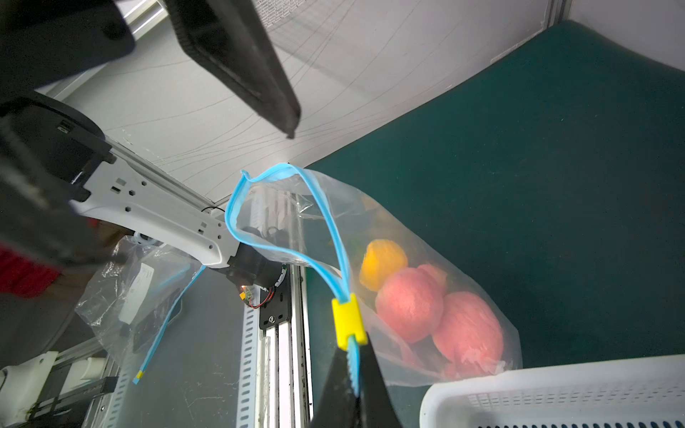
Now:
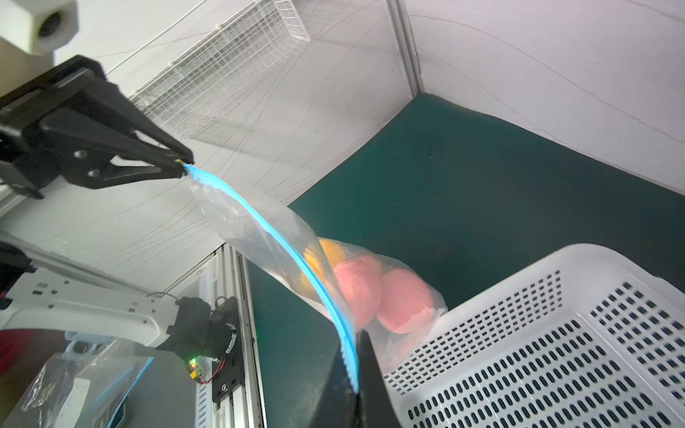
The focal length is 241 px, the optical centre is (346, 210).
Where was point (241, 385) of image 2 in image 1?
[287, 322]
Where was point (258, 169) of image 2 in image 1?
[328, 91]
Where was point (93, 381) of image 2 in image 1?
[156, 269]
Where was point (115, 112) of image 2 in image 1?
moved
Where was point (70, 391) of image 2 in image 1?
[138, 272]
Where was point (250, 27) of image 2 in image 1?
out of view
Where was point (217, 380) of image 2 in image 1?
[265, 308]
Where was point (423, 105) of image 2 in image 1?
[561, 38]
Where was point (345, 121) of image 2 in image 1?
[446, 45]
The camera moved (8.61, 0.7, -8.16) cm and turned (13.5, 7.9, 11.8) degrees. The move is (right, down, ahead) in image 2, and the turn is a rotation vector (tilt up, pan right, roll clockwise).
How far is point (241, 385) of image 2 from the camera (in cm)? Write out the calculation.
Same point in image 1: (287, 322)
Lens distortion: small, but non-square pixels can throw off triangulation
Depth ≈ 46.5 cm
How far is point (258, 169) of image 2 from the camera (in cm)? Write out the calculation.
Same point in image 1: (328, 91)
Lens distortion: small, but non-square pixels can throw off triangulation
Depth ≈ 68.3 cm
